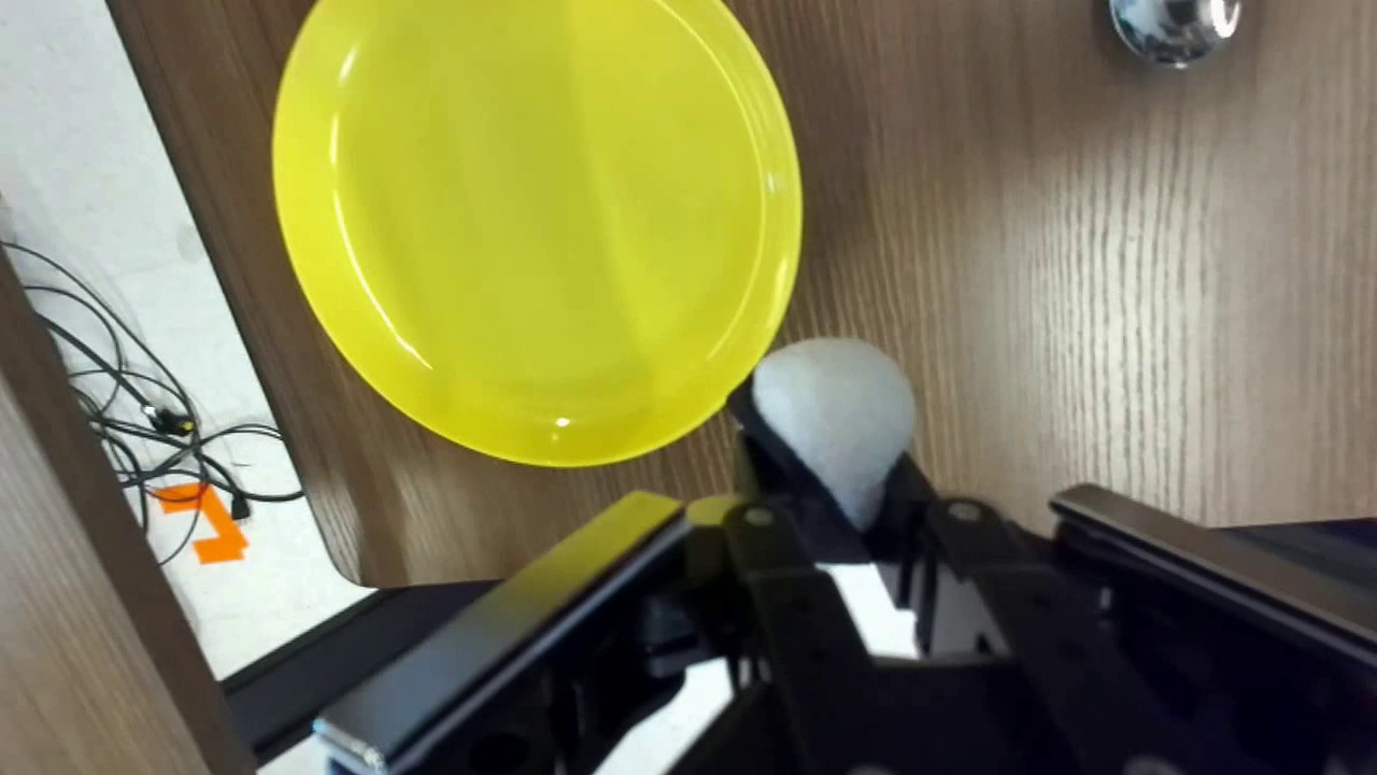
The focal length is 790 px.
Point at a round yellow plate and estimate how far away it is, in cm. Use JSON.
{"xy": [537, 215], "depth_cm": 28.6}
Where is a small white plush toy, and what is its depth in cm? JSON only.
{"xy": [834, 414], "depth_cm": 14.6}
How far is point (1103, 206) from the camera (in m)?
0.25
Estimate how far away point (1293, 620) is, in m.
0.10
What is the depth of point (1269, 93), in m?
0.23
